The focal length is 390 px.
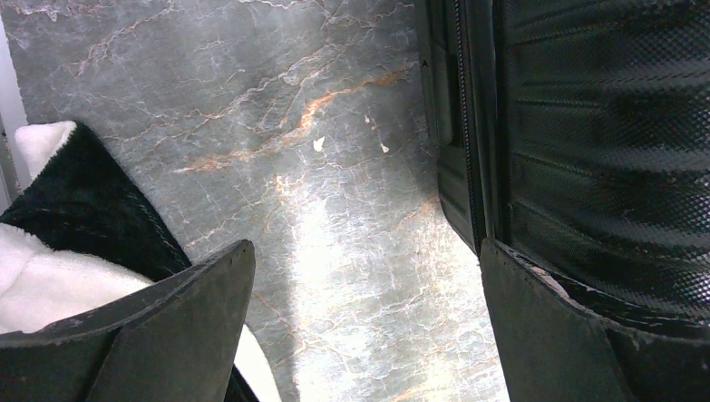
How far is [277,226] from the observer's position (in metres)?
0.294

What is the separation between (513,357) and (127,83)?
26.9cm

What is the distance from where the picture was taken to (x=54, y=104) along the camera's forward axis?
25.5 centimetres

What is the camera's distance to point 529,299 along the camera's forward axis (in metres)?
0.099

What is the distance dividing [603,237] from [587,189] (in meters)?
0.016

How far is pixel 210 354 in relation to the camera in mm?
110

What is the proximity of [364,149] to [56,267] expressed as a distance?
19.5 centimetres

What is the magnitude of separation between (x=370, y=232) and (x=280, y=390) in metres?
0.159

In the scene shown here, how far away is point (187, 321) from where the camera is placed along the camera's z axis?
97 millimetres

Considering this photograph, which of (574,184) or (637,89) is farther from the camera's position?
(574,184)

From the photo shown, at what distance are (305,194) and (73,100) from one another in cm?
15.9

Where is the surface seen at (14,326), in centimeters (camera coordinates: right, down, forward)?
(-15.8, 5.8, 18.8)

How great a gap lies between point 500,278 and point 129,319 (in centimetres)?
10.1

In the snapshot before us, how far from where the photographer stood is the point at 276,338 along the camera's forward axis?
0.321m

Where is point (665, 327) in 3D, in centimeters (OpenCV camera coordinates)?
(5.5, 2.2, 6.6)

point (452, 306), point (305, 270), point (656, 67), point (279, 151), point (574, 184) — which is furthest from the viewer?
point (452, 306)

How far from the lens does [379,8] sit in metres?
0.260

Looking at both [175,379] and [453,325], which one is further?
[453,325]

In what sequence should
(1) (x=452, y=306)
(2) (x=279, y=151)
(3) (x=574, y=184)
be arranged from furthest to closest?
(1) (x=452, y=306) > (2) (x=279, y=151) > (3) (x=574, y=184)

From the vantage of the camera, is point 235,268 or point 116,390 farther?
point 235,268

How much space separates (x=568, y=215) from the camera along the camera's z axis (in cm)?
13.3

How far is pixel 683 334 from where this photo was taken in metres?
0.061

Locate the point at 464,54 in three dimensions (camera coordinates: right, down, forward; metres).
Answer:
(0.044, -0.059, 0.155)
